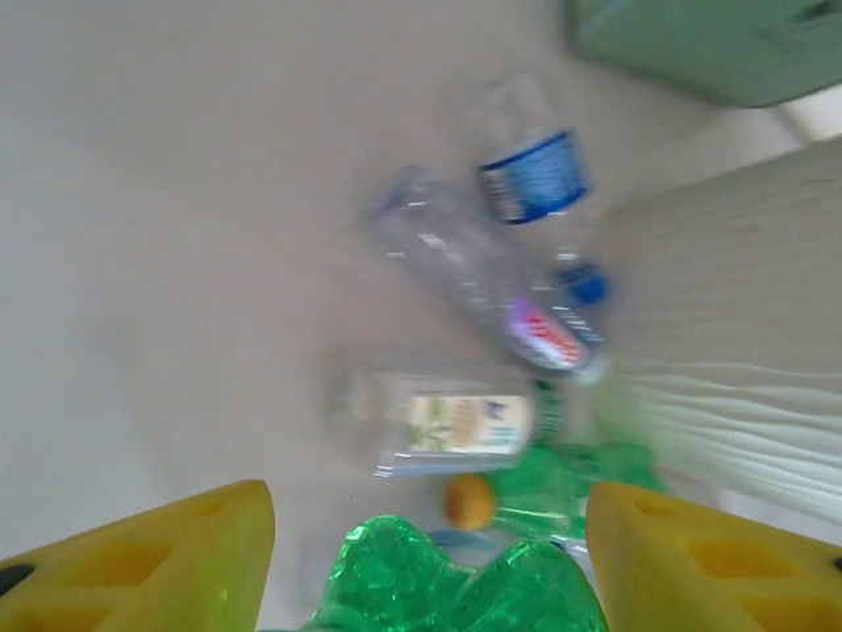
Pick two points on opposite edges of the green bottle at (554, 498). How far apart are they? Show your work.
Actual size ≈ 4.9 cm
Edge pixels: (552, 448), (557, 536)
Apparent size = √((557 - 552)² + (536 - 448)²) = 88 px
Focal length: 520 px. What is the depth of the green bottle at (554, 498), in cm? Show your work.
Distance from the camera = focal length × actual size / apparent size = 520 × 4.9 / 88 = 29.0 cm
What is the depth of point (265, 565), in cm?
9.0
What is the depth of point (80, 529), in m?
0.225
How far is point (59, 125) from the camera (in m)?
0.226
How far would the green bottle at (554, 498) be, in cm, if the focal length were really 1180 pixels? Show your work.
Distance from the camera = focal length × actual size / apparent size = 1180 × 4.9 / 88 = 65.7 cm
